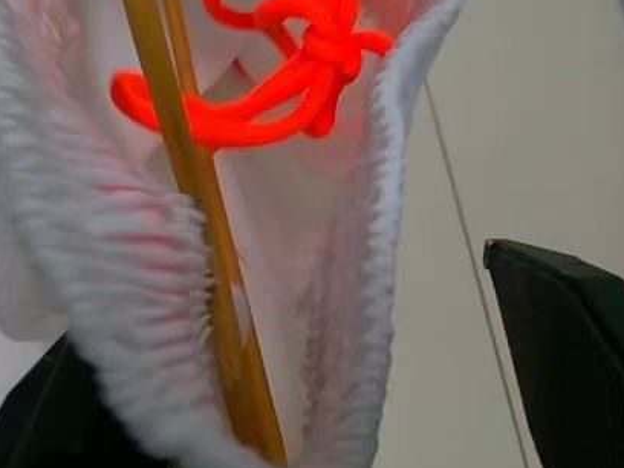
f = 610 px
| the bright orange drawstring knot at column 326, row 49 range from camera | 0.103 metres |
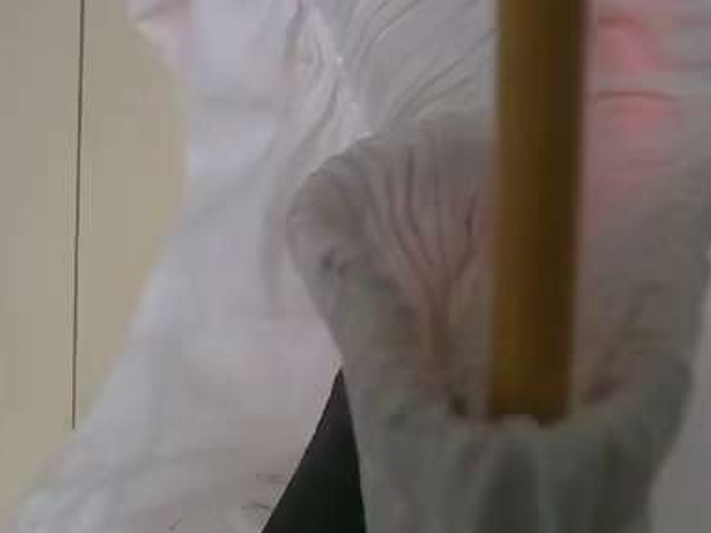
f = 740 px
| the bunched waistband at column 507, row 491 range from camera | 0.063 metres |
